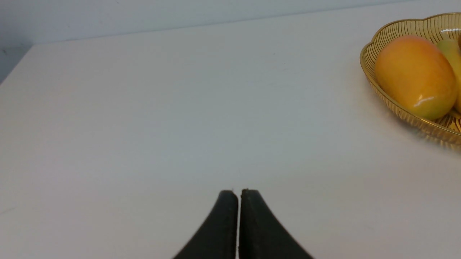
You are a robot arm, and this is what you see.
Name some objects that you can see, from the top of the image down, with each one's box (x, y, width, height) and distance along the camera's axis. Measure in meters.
1. gold bowl: [360, 13, 101, 137]; 0.279 m
2. yellow fruit: [375, 36, 83, 84]; 0.332 m

